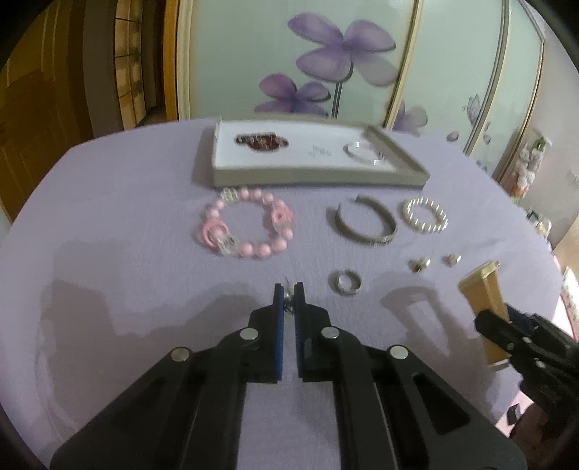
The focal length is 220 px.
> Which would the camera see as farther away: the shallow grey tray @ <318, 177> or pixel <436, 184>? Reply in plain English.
Pixel <436, 184>.
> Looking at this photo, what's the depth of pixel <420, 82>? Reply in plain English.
About 690 mm from the camera.
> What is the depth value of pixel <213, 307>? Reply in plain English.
Depth: 139 mm.
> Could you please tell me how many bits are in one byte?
Eight bits.
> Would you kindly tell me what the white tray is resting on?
The table.
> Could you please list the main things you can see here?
I can see a table, a white tray, several bracelets, a ring, some small jewellery pieces, black grippers, a tan object and purple flower decorations.
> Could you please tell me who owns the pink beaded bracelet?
I'm sorry, but the photo can't show who owns it.
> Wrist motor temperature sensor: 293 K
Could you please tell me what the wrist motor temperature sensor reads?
The wrist motor temperature sensor reads 293 K.
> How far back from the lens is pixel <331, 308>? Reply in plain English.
The depth is 150 mm.
